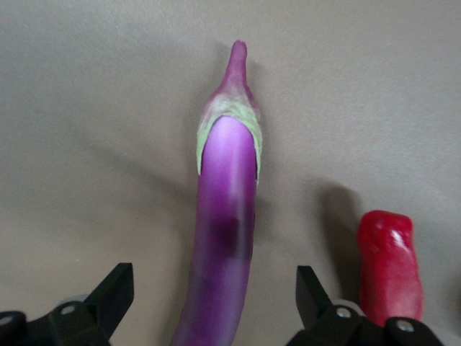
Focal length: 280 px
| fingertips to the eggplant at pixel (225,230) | 3.9 cm |
